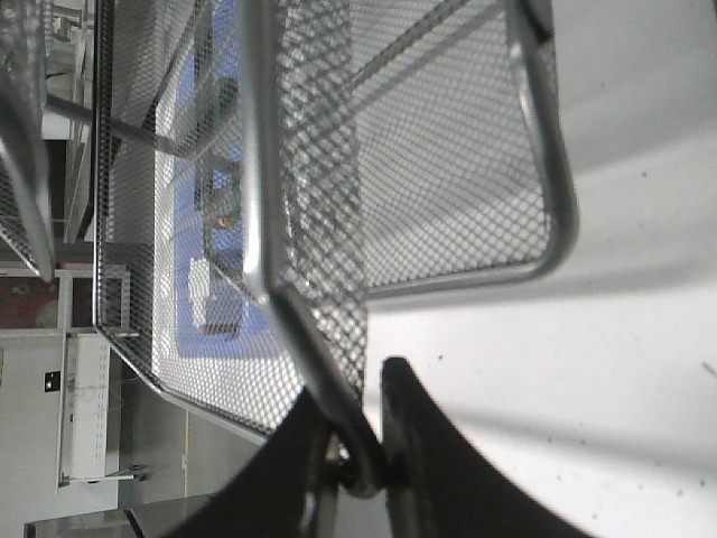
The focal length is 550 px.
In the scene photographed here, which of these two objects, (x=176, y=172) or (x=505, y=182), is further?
(x=176, y=172)

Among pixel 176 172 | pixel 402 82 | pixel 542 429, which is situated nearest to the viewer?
pixel 542 429

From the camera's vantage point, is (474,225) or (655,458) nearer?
(655,458)

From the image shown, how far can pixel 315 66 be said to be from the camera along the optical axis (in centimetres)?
11.0

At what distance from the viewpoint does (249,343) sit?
0.26 metres

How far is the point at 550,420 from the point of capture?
7.24 inches

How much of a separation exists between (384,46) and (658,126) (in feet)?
0.46

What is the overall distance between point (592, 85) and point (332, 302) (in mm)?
117

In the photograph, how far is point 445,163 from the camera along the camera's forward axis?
0.23 meters

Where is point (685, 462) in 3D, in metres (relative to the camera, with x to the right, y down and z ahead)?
(0.087, 0.054, 0.146)

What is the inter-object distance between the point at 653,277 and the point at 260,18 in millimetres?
127

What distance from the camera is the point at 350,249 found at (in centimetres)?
11.5

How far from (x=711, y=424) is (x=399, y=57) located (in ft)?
0.61

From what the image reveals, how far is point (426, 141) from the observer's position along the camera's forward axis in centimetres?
23.5

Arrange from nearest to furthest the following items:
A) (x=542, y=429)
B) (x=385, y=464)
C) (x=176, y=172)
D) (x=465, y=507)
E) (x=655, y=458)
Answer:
(x=465, y=507), (x=385, y=464), (x=655, y=458), (x=542, y=429), (x=176, y=172)

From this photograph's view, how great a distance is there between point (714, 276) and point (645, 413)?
4.3 cm

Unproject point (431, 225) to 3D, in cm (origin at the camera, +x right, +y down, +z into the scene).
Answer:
(3.3, -1.3, 23.5)

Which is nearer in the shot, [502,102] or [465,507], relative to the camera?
[465,507]

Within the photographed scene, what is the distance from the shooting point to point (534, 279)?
7.44 inches

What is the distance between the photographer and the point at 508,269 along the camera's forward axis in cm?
19.9

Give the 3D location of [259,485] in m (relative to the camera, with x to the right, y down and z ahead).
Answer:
(-0.012, 0.030, 0.072)

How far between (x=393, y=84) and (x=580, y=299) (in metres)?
0.13

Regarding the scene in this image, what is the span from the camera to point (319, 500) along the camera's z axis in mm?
70
